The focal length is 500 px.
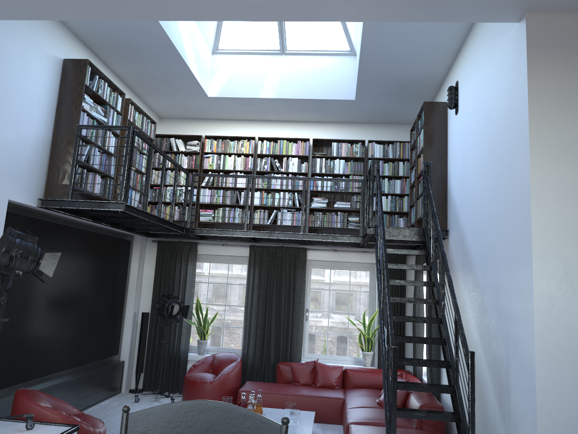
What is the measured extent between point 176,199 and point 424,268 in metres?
4.39

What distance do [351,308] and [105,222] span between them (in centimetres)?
398

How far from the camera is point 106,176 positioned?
6325 mm

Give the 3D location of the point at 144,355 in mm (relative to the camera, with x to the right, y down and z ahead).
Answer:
(-2276, 2495, 7894)

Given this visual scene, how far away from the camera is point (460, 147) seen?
5.53 meters

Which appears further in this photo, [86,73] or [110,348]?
[110,348]

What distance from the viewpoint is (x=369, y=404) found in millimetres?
6115

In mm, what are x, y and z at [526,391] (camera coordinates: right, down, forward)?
(1603, 1315, 3377)

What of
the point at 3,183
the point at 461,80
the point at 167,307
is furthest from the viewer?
the point at 167,307

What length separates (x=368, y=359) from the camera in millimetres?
7679

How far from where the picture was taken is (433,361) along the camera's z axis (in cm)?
435

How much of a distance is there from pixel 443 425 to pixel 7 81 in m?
5.61

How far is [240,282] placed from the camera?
826 centimetres

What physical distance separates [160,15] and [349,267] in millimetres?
5253

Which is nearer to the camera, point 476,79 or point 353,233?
point 476,79

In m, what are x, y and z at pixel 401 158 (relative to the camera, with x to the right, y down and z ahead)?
(1.79, -0.61, 7.96)

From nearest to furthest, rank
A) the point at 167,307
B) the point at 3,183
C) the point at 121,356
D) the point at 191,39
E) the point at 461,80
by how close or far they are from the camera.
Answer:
the point at 3,183
the point at 461,80
the point at 191,39
the point at 167,307
the point at 121,356

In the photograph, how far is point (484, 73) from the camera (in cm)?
469

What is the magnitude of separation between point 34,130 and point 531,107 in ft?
15.3

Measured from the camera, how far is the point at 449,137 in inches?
241

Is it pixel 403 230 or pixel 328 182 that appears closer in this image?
pixel 403 230

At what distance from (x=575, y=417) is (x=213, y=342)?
19.4 feet

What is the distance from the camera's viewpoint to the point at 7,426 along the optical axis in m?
4.00
